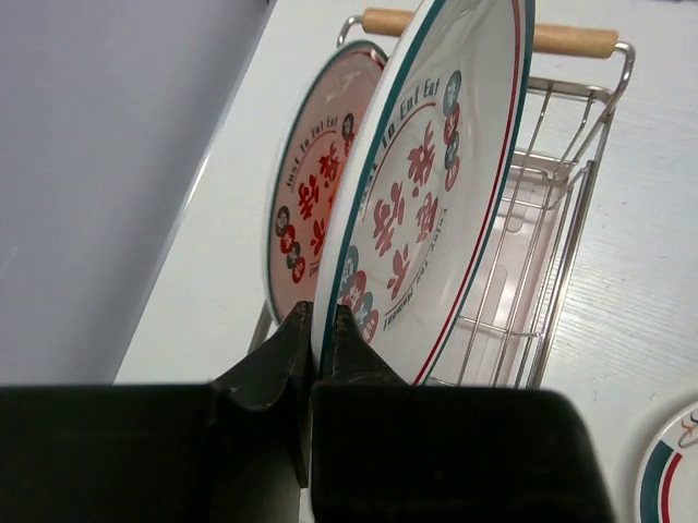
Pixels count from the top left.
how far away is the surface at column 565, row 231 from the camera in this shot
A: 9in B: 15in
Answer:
B
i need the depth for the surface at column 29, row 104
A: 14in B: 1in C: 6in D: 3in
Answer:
A
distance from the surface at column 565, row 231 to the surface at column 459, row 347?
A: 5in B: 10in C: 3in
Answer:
A
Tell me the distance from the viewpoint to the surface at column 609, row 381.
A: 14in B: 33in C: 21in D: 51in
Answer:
A
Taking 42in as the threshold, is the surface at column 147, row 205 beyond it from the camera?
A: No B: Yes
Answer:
A
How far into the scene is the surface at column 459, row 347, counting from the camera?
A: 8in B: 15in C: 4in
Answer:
B
